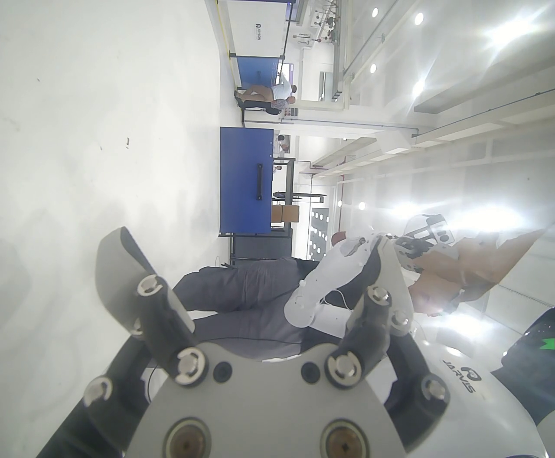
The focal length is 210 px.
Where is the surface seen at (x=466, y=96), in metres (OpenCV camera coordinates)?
(3.761, -2.527, 3.626)

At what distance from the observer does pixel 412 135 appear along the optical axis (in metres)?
4.713

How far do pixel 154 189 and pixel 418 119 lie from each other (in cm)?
603.0

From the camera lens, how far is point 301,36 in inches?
206.77

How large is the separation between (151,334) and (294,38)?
741.7cm

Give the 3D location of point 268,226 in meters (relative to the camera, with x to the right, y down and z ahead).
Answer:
(-0.003, -0.009, 0.835)

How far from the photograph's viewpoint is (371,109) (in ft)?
16.050

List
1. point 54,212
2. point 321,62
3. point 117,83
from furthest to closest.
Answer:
point 321,62, point 117,83, point 54,212

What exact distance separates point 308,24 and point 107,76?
7.006 m

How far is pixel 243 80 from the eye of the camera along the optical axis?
4382 mm

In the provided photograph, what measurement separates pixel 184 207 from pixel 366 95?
6448 mm

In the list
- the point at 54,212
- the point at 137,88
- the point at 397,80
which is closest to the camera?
the point at 54,212

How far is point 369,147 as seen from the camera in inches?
225.24

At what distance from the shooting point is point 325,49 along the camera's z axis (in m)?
5.448

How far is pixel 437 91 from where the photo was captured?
12.435 feet

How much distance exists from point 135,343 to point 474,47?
17.567 feet

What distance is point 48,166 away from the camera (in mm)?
125

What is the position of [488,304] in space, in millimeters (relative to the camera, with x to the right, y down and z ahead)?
(3666, 1273, 3210)

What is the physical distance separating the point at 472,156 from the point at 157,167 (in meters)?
5.355

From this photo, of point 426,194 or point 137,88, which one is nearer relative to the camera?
point 137,88

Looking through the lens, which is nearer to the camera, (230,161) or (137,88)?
(137,88)

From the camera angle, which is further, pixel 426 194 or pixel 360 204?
pixel 360 204

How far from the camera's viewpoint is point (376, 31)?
4178 mm
